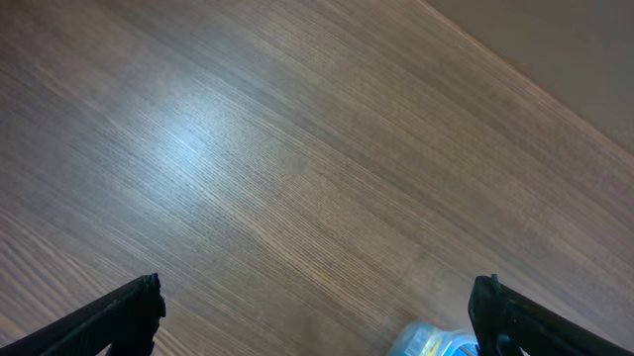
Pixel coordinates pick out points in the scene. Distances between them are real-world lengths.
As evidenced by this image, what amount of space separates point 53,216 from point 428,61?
468 millimetres

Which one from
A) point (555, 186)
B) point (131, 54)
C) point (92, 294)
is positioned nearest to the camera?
point (92, 294)

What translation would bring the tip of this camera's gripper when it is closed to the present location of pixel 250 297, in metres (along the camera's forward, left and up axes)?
(0.238, 0.070, -0.089)

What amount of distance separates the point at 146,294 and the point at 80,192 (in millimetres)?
317

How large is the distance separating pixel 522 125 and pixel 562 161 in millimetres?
70

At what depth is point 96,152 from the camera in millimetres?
342

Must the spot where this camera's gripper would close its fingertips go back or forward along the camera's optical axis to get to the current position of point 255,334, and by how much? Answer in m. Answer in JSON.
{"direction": "forward", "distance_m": 0.230}

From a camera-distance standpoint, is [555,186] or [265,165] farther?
[555,186]

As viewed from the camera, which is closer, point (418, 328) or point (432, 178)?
point (418, 328)

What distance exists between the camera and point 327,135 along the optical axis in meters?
0.383

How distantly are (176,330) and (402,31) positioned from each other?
0.447 metres

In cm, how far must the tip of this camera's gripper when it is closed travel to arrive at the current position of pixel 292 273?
25.9

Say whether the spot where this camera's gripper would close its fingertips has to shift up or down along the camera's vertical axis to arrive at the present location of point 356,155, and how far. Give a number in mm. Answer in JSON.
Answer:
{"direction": "up", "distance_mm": 61}

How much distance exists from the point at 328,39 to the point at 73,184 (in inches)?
13.23

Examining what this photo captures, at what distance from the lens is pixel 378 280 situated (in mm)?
354

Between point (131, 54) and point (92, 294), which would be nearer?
point (92, 294)

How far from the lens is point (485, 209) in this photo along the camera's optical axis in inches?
15.38

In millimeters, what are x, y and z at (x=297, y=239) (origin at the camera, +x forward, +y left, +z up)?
(352, 23, -66)

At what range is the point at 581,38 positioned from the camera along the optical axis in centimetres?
37.7

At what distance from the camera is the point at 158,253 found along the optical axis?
329 millimetres

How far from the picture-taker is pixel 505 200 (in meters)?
0.397

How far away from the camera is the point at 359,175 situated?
0.378m

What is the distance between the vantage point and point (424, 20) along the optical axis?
43.8cm

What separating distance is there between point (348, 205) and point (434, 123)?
156 millimetres

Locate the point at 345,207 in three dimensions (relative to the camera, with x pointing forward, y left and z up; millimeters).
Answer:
(367, -30, -32)

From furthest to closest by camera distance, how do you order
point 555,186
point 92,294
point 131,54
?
point 555,186 → point 131,54 → point 92,294

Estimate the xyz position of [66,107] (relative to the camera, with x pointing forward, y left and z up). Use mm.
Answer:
(349, 276, 79)
